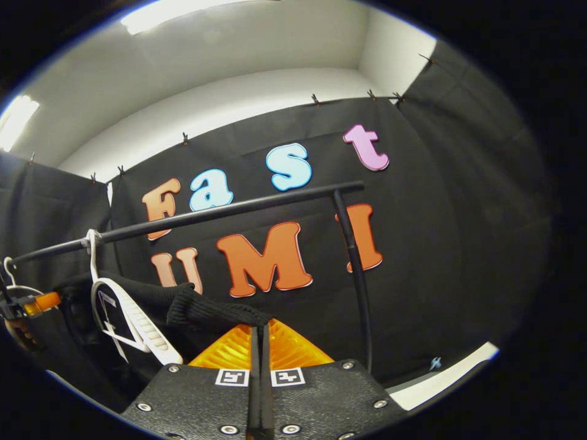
Q: Is the separation between the spot at pixel (232, 249) and the camera under 20 in? Reply YES or NO.
A: NO
Q: Which is the closer of the two, the spot at pixel (103, 178) or the spot at pixel (290, 263)?
A: the spot at pixel (290, 263)
Q: How far would I have to move to get from the spot at pixel (290, 263) to the spot at pixel (103, 178) in a straight line?
A: 73.2 in
Q: Which would the camera see as farther away: the spot at pixel (362, 264) or the spot at pixel (214, 209)?
A: the spot at pixel (362, 264)
Q: I'm checking: the spot at pixel (392, 153) further than 22 in from the camera? Reply YES or NO.
A: YES
Q: How far away from the viewer does the spot at pixel (250, 133) sit?
A: 40.4 in
Q: How distant is the spot at pixel (232, 249) from the spot at pixel (250, 133)?
A: 29.8 in
